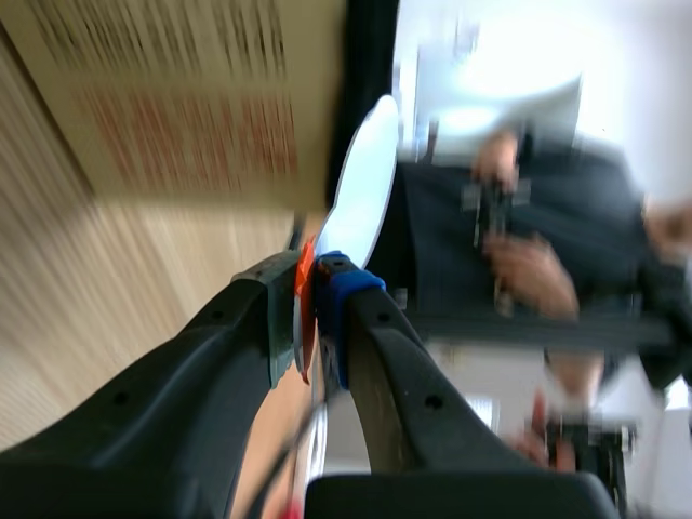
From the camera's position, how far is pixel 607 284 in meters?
0.882

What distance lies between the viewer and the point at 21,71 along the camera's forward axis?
133 millimetres

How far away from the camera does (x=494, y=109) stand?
269.7 cm

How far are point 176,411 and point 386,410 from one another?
3.2 cm

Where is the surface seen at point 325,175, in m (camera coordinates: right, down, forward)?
(-0.009, -0.028, 0.146)

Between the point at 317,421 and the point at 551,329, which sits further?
the point at 551,329

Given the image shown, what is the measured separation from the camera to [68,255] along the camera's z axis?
15.8cm

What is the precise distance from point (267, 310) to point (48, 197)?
0.109 meters

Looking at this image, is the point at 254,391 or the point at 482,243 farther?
the point at 482,243

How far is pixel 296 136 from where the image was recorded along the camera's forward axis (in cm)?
13.6

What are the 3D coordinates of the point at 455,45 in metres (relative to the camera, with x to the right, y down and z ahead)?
(0.586, -1.198, 2.384)

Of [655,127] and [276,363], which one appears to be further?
[655,127]

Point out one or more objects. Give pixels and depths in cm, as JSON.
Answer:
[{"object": "white disc", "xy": [362, 178], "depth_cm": 14.6}]

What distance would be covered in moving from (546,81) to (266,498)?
274.1cm

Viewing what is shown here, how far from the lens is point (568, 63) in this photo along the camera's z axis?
91.44 inches

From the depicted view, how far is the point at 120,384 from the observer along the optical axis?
0.205 ft

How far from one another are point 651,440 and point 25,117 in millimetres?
3208

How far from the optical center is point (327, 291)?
0.325ft
